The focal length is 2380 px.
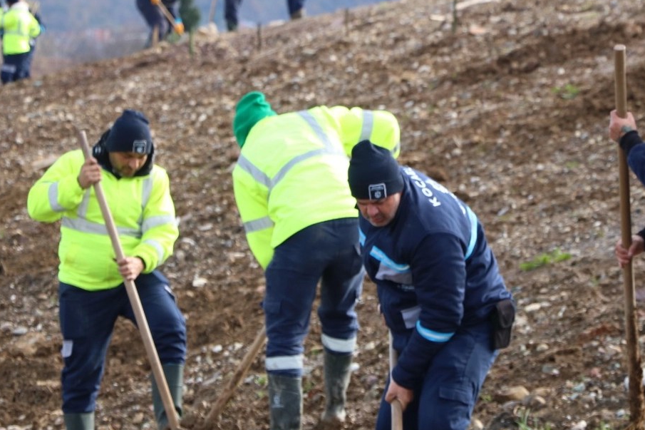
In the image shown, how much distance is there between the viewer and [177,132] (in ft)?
75.7

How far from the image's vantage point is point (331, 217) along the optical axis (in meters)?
10.9

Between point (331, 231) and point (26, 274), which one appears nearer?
point (331, 231)

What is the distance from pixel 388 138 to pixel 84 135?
155 cm

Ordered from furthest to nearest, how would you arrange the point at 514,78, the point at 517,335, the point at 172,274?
the point at 514,78 → the point at 172,274 → the point at 517,335

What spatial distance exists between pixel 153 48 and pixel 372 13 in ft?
10.2

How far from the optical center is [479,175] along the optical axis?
18017mm

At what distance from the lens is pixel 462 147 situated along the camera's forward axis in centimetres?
1913

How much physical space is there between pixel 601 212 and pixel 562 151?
2452 millimetres

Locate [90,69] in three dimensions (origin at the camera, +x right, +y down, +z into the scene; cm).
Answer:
(-293, -184, 3010)

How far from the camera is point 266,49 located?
28.4 m

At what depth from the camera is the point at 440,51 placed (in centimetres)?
2398

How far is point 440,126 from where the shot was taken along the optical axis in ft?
66.5

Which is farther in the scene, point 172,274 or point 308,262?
point 172,274

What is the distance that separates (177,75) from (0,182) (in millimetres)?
5223

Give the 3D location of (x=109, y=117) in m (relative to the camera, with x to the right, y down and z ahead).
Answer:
(-2.23, -1.02, 24.90)

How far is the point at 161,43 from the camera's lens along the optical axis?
105 ft

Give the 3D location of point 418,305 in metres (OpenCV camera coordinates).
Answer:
(0.36, 0.34, 8.94)

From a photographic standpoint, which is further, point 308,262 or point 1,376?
point 1,376

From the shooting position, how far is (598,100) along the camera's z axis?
19.0 m

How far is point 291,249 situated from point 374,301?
4.02m

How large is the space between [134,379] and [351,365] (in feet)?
8.22

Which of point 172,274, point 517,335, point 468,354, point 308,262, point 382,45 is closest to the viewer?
point 468,354
